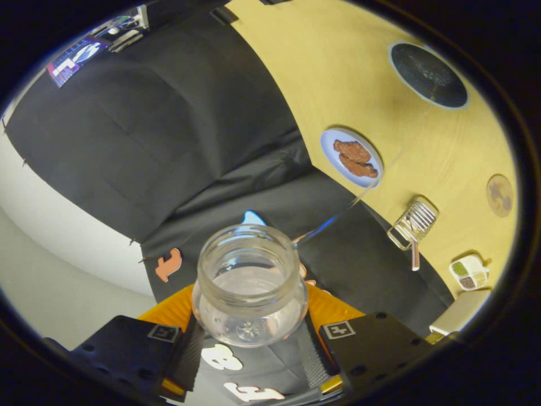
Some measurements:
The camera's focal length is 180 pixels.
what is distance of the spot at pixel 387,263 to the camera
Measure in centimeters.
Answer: 54.7 cm
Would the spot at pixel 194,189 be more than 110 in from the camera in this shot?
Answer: no
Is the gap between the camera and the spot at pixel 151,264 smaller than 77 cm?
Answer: no
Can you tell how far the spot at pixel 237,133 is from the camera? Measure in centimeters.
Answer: 99.1 cm
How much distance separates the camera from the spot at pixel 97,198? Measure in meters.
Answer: 0.989 m
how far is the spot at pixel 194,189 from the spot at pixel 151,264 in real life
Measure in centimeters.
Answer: 77.9 cm
